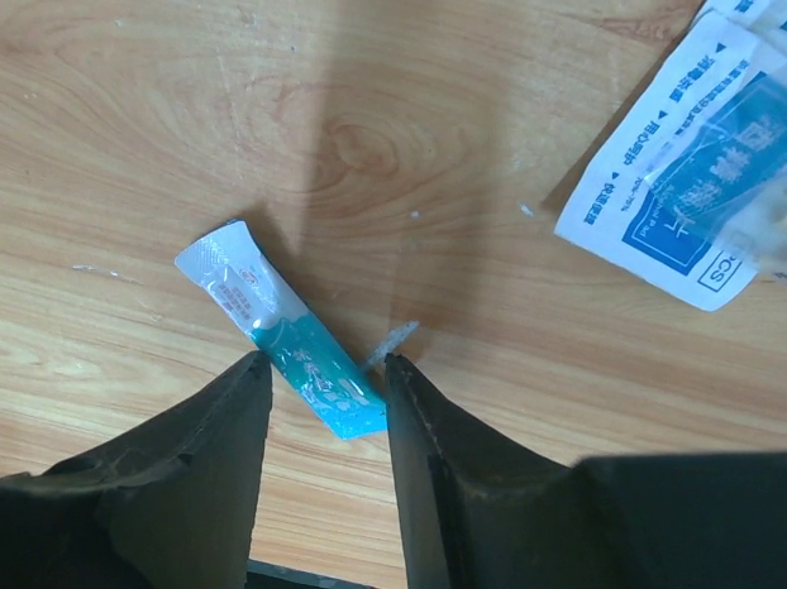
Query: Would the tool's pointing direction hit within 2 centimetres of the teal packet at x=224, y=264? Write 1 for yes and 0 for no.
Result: 0
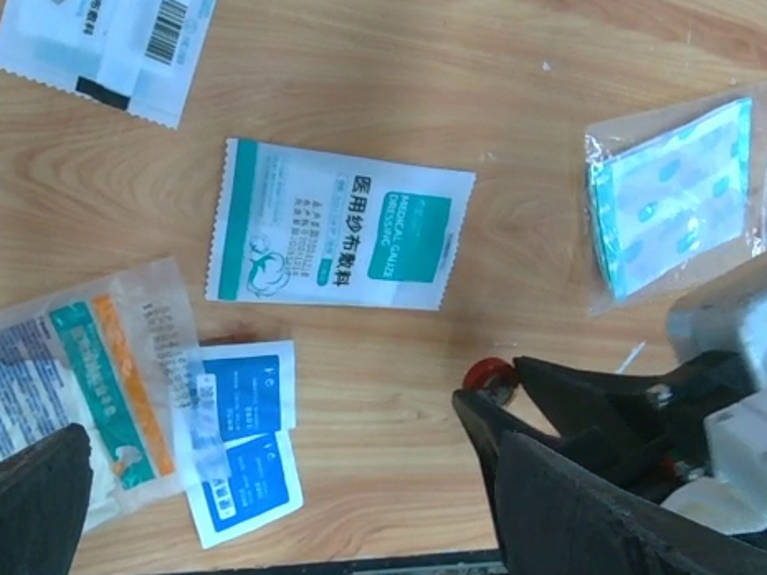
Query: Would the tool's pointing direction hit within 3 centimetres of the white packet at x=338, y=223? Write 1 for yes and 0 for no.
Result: 0
